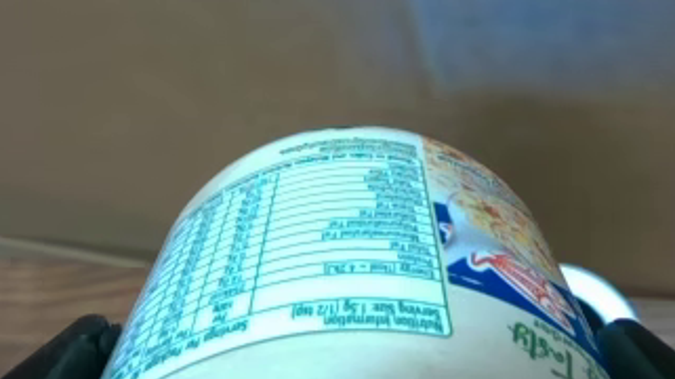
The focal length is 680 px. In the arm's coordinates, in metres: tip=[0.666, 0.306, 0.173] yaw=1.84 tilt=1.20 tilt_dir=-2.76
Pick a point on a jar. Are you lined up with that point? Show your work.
Jar: pixel (362, 257)
Spot straight below the gripper: (373, 355)
Gap right in the image ~ 0.005 m
Gap up in the image ~ 0.001 m
Image right, in the arm's axes = (cos(yaw), sin(yaw)) = (cos(1.84), sin(1.84)) = (-0.266, 0.964)
Image up, in the arm's axes = (-sin(yaw), cos(yaw)) = (-0.964, -0.266)
Move = gap right * image right + gap up * image up = 0.005 * (-0.266, 0.964) + 0.001 * (-0.964, -0.266) = (-0.002, 0.005) m
Goal = tip + move = (0.666, 0.306) + (-0.002, 0.005) = (0.664, 0.311) m
Length of the move = sqrt((-0.002)**2 + 0.005**2) = 0.005 m
Lined up (within 0.02 m)? 0.005 < 0.02, so yes
